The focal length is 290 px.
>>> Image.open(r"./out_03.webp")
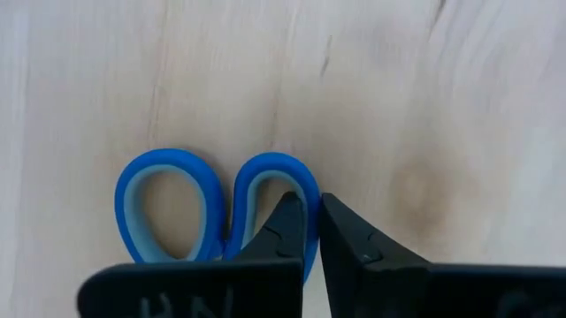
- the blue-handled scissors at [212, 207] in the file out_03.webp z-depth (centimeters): 10.3
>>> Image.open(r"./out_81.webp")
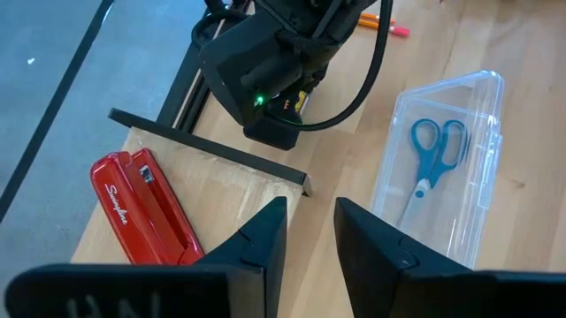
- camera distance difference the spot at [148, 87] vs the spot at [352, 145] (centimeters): 117.8
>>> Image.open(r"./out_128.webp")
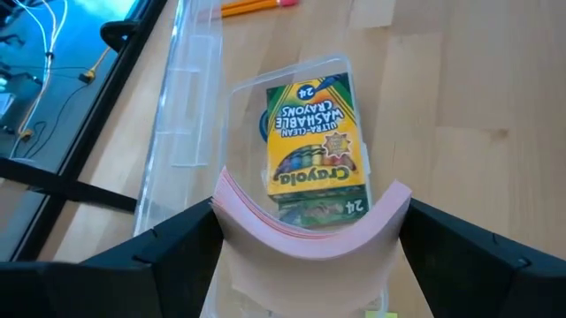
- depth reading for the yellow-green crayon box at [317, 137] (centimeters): 21.8
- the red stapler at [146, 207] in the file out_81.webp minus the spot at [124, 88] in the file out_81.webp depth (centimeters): -138.2
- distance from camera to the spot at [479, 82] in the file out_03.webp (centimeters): 10.5
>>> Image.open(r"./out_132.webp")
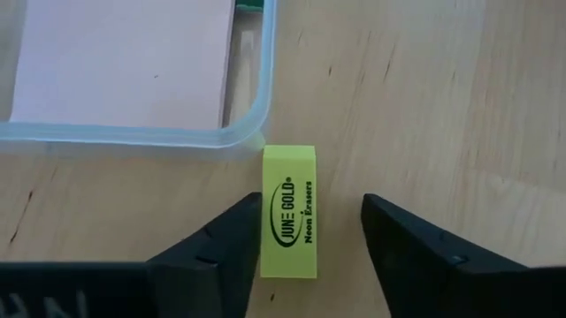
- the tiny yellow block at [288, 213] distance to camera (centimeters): 10.2
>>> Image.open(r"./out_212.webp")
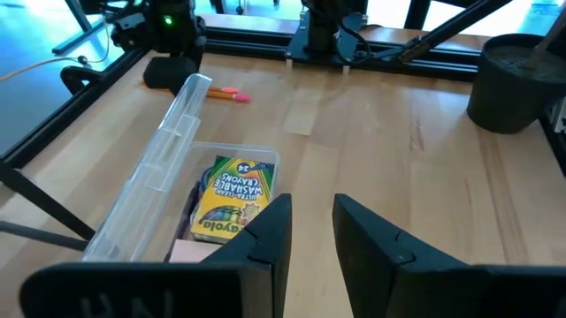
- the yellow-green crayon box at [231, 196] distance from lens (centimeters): 30.7
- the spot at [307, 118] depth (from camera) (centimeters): 44.7
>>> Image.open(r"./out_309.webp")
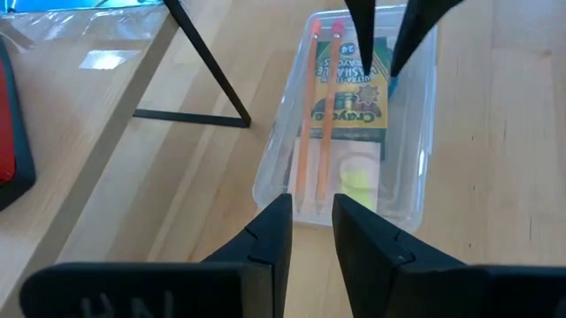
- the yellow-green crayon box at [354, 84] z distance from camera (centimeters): 26.3
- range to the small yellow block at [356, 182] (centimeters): 24.1
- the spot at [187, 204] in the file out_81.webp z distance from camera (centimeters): 28.0
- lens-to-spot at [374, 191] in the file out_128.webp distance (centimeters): 22.4
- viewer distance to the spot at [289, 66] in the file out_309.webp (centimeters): 33.7
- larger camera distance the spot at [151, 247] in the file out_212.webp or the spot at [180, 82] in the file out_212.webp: spot at [180, 82] in the file out_212.webp
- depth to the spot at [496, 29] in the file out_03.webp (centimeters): 10.3
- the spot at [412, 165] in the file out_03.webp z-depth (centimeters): 10.9
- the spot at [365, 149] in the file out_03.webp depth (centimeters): 10.8
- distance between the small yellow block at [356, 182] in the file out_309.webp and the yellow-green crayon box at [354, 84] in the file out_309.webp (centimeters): 9.1
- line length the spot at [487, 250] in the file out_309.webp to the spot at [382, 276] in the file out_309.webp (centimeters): 19.8
